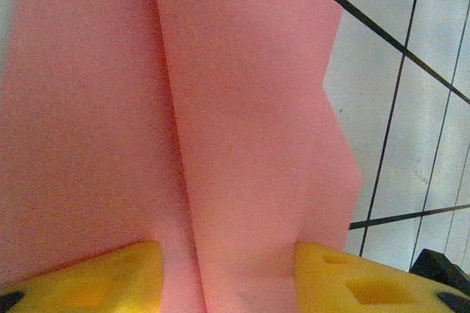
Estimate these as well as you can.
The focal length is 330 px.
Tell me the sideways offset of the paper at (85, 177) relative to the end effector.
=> Left 3.4 cm
